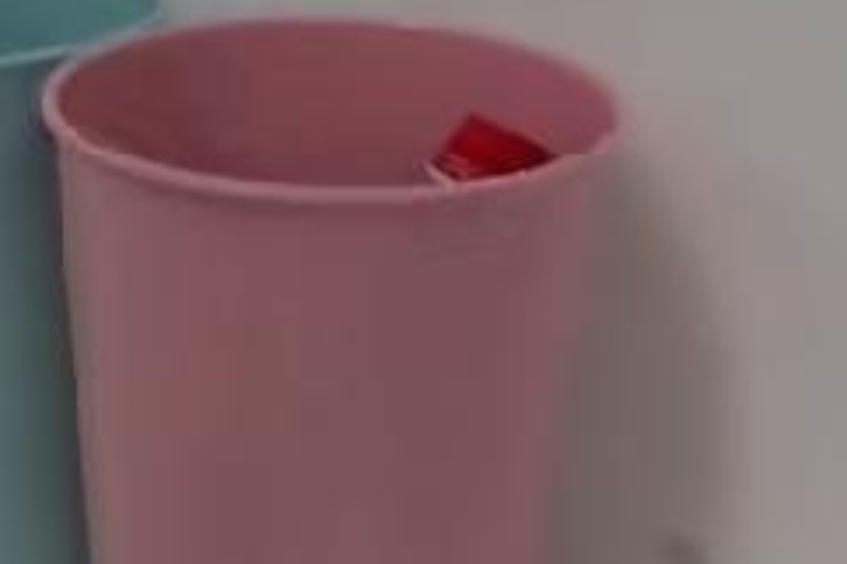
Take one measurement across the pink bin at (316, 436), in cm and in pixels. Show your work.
True size ≈ 13.9 cm
Edges: (83, 421), (551, 440)
Apparent size = √((551 - 83)² + (440 - 421)²) = 468 px
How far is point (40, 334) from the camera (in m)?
0.466
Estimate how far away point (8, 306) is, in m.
0.456
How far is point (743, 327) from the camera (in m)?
0.440
